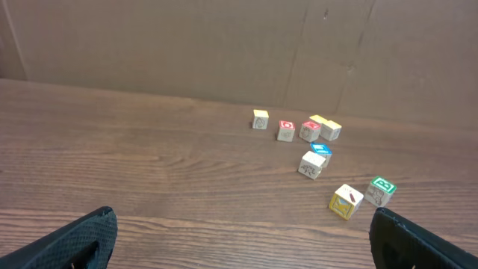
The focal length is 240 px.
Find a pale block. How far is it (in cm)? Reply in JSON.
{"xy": [286, 131], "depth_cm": 47.5}
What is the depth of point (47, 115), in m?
0.451
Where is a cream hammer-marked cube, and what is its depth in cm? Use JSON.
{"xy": [312, 161], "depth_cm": 38.6}
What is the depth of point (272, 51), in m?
0.568
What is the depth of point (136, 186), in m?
0.328
